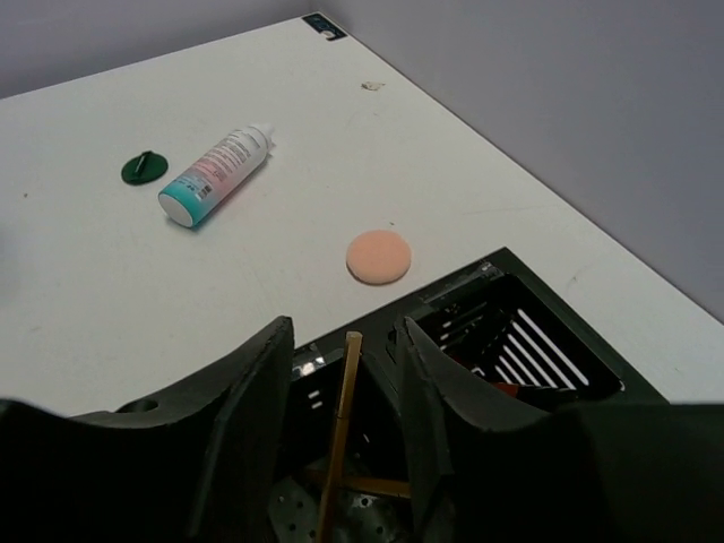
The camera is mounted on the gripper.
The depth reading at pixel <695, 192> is 33.4 cm.
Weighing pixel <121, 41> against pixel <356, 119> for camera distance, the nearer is pixel <356, 119>.
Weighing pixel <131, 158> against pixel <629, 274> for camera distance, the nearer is pixel <629, 274>.
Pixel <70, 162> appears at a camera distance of 52.3 cm.
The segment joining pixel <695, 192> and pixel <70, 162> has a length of 63.6 cm.
